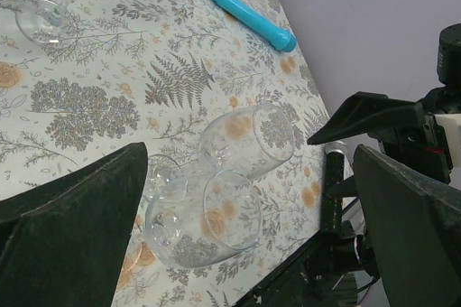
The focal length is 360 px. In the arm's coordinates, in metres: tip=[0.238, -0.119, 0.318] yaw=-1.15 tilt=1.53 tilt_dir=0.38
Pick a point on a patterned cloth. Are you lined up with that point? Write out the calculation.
Patterned cloth: at (159, 62)
Spot straight below the gripper: (14, 264)
Gap right in the image ~ 0.089 m
Gap up in the image ~ 0.304 m
Image right, in the arm's axes = (cos(yaw), sin(yaw)) = (cos(-1.15), sin(-1.15)) = (0.408, -0.913)
Image up, in the arm's axes = (-sin(yaw), cos(yaw)) = (0.913, 0.408)
Move = gap right * image right + gap up * image up = 0.089 * (0.408, -0.913) + 0.304 * (0.913, 0.408) = (0.314, 0.043) m
Goal = tip + move = (0.238, -0.119) + (0.314, 0.043) = (0.552, -0.076) m
Distance to move = sqrt(0.314**2 + 0.043**2) = 0.317 m
Lined up (within 0.02 m)? 0.317 >= 0.02, so no
